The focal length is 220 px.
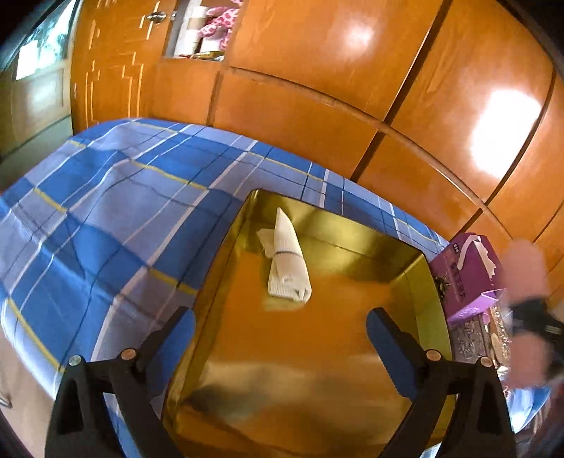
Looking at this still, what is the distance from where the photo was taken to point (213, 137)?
42.2cm

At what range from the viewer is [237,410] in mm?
139

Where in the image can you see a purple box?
(469, 271)

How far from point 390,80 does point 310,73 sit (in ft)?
0.553

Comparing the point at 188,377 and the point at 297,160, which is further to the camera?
the point at 297,160

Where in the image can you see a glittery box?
(476,338)

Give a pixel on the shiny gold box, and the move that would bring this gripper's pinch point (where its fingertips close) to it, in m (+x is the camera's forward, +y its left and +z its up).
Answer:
[416, 282], offset (0.154, -0.211, -0.022)

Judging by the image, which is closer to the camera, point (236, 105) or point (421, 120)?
point (421, 120)

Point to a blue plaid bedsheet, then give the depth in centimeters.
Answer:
(105, 211), 21.2 centimeters

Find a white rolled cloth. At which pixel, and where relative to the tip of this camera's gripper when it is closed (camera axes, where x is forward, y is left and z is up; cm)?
(287,260), offset (9.1, -0.8, 1.9)

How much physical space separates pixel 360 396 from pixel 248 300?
15.8 cm

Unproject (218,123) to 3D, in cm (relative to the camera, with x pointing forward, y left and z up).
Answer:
(46.3, 15.4, 30.5)

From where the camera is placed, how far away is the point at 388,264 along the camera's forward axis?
12.23 inches

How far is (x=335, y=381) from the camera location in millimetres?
180

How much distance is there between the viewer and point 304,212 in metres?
0.279

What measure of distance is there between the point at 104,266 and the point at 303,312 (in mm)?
217

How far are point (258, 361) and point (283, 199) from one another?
0.625ft

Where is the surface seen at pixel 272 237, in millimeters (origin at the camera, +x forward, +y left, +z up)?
(259, 9, 10)

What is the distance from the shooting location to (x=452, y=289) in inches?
8.44

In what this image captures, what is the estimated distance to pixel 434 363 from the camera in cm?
5.8

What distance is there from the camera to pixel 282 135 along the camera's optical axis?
45.6 cm

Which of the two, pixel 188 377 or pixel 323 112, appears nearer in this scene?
pixel 188 377
